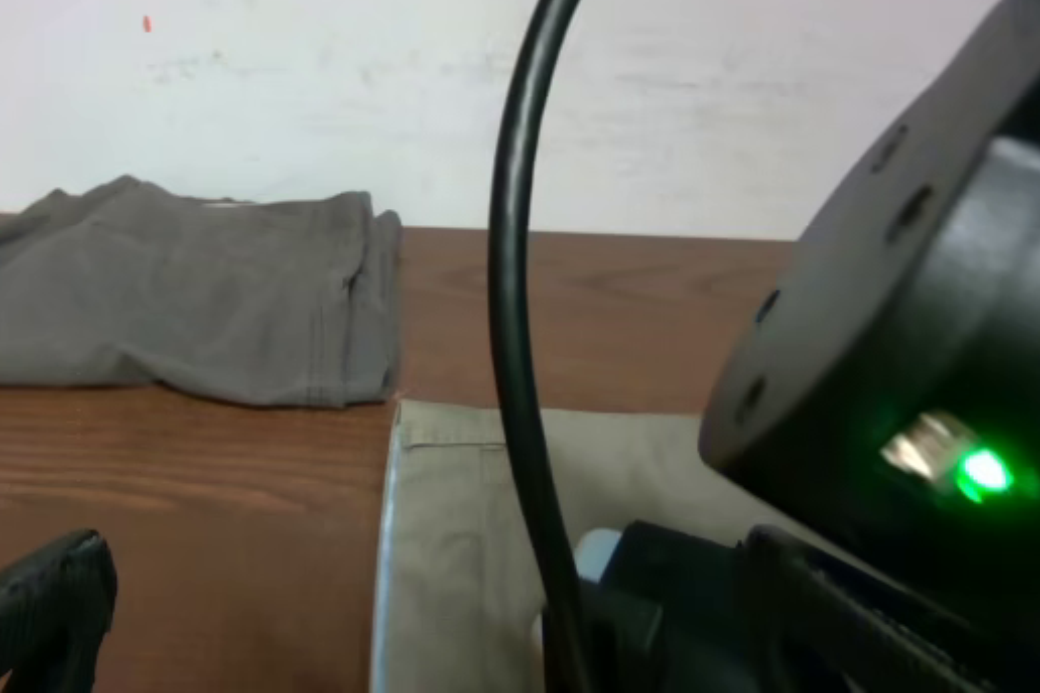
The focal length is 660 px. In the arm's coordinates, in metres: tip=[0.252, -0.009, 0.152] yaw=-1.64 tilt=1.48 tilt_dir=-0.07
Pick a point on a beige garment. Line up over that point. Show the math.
Beige garment: pixel (458, 589)
Going straight down, the gripper lands: below the image
Gap right in the image ≈ 0.027 m
Gap up in the image ≈ 0.121 m
Image right, in the arm's axes = (cos(yaw), sin(yaw)) = (cos(-1.64), sin(-1.64)) = (-0.069, -0.998)
Image up, in the arm's axes = (-sin(yaw), cos(yaw)) = (0.998, -0.069)
Move = gap right * image right + gap up * image up = 0.027 * (-0.069, -0.998) + 0.121 * (0.998, -0.069) = (0.119, -0.035) m
New position = tip + move = (0.252, -0.009) + (0.119, -0.035) = (0.371, -0.044) m
Length of the move = sqrt(0.119^2 + (-0.035)^2) = 0.124 m
Lined up before the move (within 0.02 m)? 0.124 >= 0.02, so no
